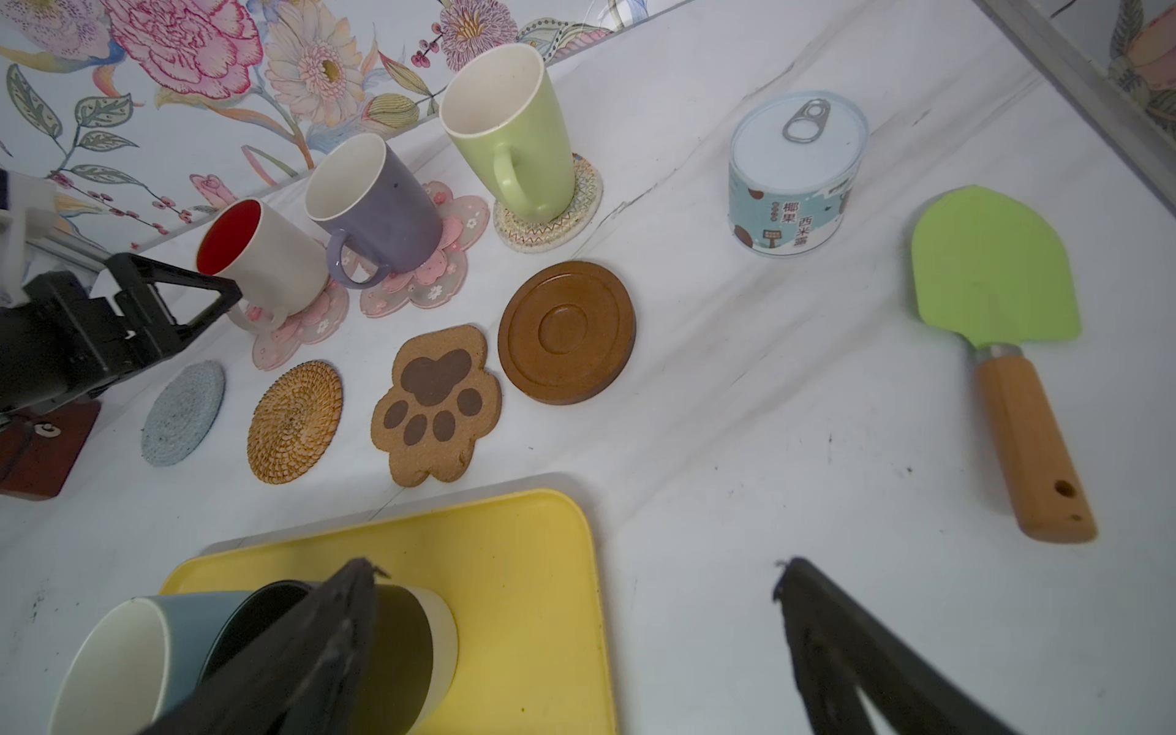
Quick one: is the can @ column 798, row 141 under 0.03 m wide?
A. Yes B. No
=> B.
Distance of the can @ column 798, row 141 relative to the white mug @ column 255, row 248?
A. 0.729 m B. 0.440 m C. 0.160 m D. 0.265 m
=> B.
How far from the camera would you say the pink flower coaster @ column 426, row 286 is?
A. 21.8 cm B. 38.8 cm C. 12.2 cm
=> B.
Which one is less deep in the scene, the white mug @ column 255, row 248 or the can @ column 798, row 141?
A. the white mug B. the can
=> B.
